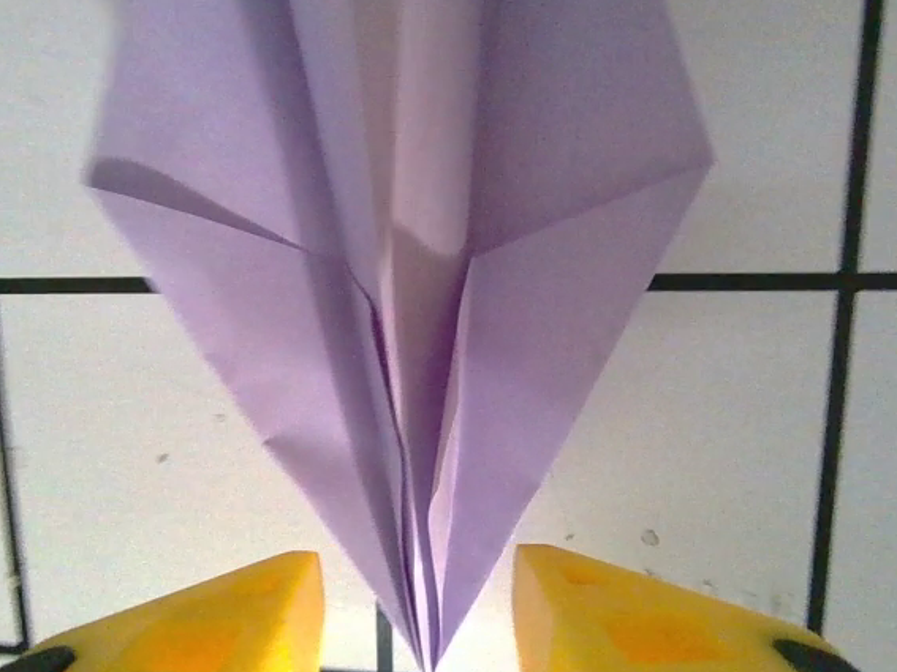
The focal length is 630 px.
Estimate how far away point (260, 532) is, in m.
0.156
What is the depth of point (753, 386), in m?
0.136
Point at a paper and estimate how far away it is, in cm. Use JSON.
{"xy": [399, 185], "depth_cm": 13.1}
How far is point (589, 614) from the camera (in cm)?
6.9
